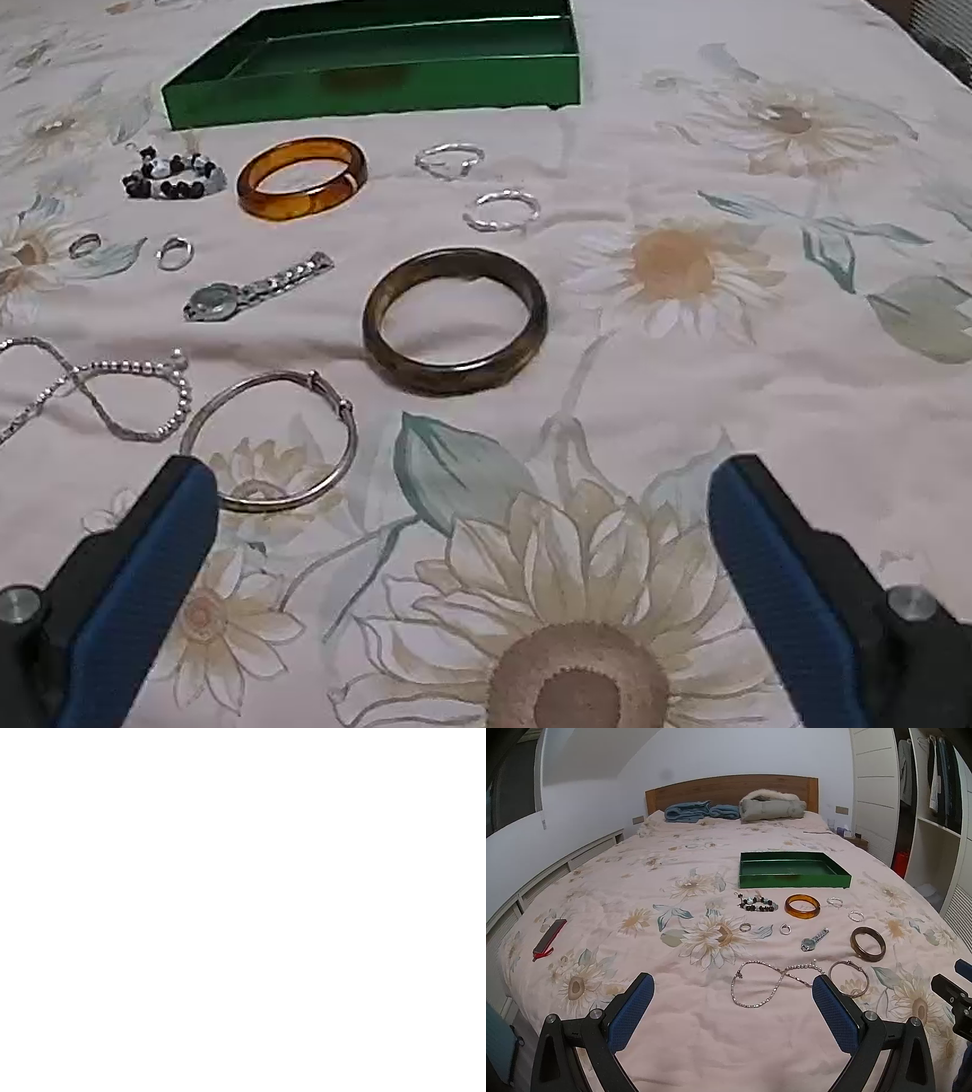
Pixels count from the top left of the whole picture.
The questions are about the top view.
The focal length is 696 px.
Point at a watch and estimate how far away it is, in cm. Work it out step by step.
Position in the image: (255, 290)
Opposite edges: (183, 312), (329, 269)
Span in the image = sqrt((329 - 183)^2 + (312 - 269)^2) = 152 px
Physical span ≈ 7.2 cm
Distance from the camera = focal length * physical span / span in the image = 696 * 7.2 / 152 = 33.0 cm
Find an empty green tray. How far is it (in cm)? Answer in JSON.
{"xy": [363, 99], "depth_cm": 45.8}
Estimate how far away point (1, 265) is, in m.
0.349
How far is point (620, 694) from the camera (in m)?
0.158
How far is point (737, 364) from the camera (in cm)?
24.8
